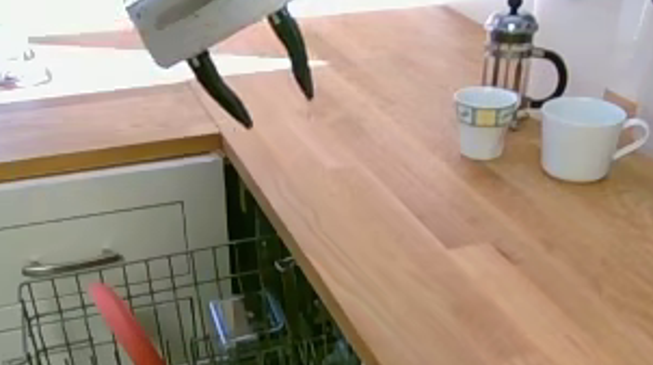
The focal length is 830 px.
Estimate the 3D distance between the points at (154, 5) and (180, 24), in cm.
3.4
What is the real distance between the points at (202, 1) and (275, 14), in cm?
8.1
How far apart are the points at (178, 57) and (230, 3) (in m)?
0.09
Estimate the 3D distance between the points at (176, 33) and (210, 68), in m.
0.05
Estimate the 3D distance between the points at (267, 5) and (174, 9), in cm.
10.8
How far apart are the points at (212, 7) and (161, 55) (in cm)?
8.8
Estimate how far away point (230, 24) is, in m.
0.87
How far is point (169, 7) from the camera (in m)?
0.89
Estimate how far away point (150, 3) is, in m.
0.89
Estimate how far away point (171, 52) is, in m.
0.91
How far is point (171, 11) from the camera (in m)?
0.89
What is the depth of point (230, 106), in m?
0.94
